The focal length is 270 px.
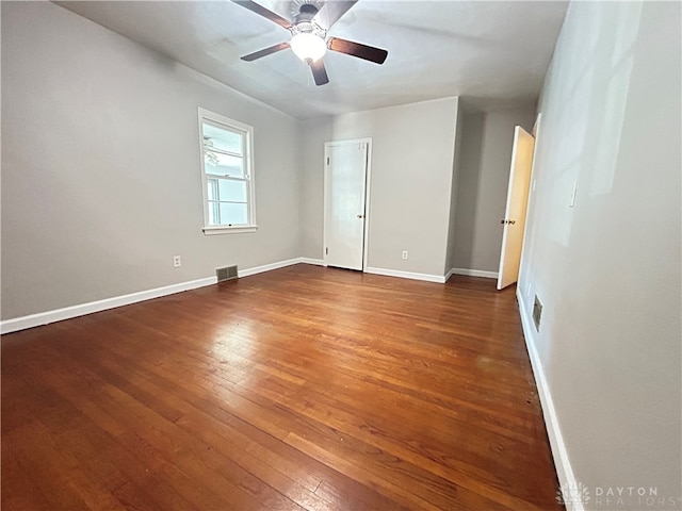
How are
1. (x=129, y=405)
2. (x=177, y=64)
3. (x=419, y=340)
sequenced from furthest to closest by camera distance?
(x=177, y=64)
(x=419, y=340)
(x=129, y=405)

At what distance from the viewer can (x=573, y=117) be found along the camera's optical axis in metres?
1.52

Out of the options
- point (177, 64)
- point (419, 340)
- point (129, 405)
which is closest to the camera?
point (129, 405)

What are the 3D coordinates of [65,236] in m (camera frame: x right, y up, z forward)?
(-2.33, 0.16, 2.30)

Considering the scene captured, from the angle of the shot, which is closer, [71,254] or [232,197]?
[71,254]

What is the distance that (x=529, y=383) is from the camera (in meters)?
1.60

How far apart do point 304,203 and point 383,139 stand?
69.2 inches

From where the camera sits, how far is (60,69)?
2.18 metres

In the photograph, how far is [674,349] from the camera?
1.69 feet

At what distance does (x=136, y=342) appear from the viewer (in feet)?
6.54

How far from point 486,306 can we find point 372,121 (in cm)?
306

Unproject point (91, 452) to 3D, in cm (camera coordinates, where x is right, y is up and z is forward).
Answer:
(-101, -80, 110)

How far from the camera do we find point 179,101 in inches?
119

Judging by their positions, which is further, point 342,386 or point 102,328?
point 102,328

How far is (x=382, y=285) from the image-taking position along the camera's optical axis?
3.71 metres

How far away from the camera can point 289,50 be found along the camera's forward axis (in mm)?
2598

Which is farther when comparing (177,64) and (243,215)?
(243,215)

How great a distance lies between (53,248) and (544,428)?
3564 millimetres

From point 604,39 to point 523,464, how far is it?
1.78 meters

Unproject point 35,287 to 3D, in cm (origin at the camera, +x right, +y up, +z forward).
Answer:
(-244, -26, 218)

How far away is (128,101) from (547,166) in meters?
3.84

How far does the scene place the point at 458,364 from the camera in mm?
1774

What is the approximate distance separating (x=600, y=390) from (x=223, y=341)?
81.5 inches
